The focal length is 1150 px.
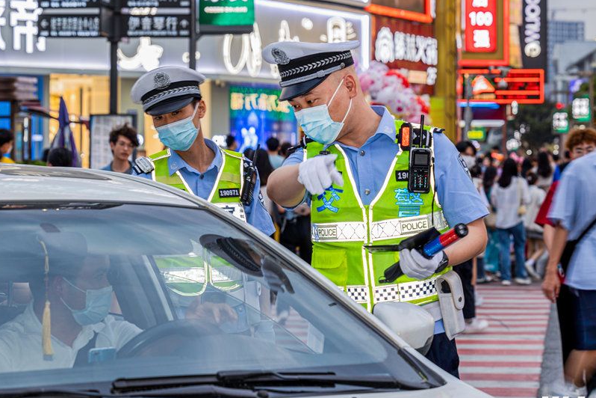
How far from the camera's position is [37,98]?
24020 mm

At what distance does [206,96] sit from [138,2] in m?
13.5

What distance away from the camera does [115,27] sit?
45.1ft

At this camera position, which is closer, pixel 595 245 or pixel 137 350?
pixel 137 350

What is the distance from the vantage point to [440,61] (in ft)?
123

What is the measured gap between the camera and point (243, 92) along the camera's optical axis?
28014 millimetres

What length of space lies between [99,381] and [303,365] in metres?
0.52

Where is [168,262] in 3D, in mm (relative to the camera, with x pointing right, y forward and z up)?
(-388, 3441, -189)

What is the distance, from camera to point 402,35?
35772 mm

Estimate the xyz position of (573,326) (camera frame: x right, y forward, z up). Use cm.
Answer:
(158, 652, -73)

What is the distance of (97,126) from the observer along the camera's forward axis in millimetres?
12706

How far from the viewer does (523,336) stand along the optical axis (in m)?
11.4

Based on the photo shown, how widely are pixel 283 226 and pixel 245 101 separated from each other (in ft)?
50.1

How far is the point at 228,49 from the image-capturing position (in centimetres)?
2694

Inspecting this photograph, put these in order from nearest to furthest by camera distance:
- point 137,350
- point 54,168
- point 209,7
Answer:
point 137,350 < point 54,168 < point 209,7

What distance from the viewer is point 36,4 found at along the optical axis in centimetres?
2403

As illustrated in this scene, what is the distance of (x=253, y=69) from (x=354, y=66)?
23.5 m

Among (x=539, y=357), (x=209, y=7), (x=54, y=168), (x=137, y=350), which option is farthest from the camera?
(x=209, y=7)

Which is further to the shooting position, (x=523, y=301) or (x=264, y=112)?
(x=264, y=112)

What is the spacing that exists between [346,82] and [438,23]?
107 ft

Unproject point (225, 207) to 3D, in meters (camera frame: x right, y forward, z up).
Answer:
(-0.34, 5.47, -0.04)

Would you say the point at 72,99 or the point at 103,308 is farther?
the point at 72,99

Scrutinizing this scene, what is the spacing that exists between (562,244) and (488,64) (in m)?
33.9
